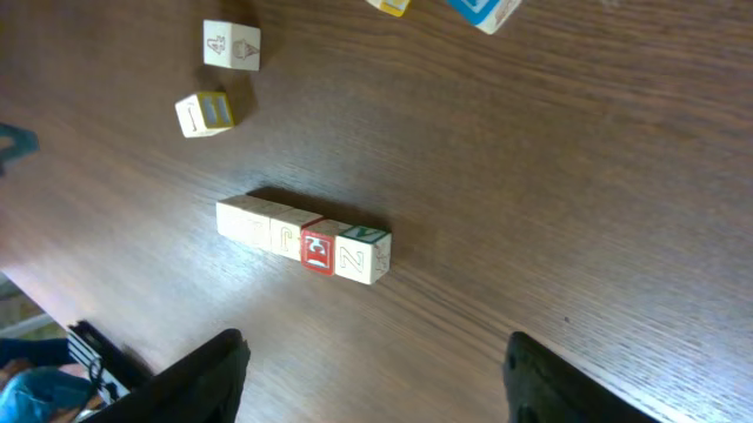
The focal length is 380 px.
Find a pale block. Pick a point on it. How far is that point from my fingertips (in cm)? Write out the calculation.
Where the fingertips would meet: pixel (372, 350), depth ≈ 9.5 cm
Pale block: pixel (361, 242), depth ≈ 25.7 cm
Forward = object depth - fingertip depth = 25.7 - 9.5 = 16.2 cm
Right of the fingertips ≈ -0.7 cm
Down from the fingertips ≈ -1.3 cm
Total distance = √(forward² + right² + down²) = √(16.2² + (-0.7)² + (-1.3)²) = 16.3 cm
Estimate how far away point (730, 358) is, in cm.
19.5
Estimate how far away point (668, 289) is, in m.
0.201
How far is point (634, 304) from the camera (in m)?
0.210
